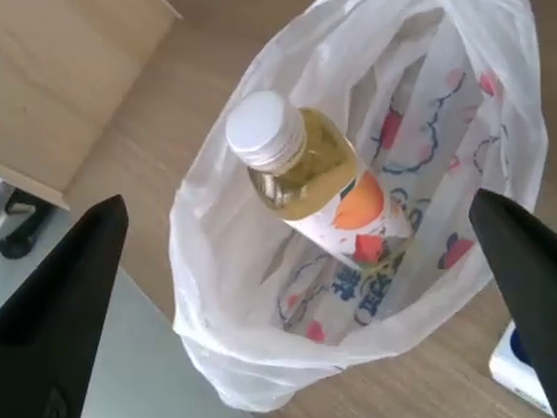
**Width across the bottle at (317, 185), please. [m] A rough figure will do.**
about 0.06 m

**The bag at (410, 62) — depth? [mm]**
about 391 mm

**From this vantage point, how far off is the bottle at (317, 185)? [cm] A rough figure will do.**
about 24 cm

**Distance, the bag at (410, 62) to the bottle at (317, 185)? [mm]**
about 222 mm

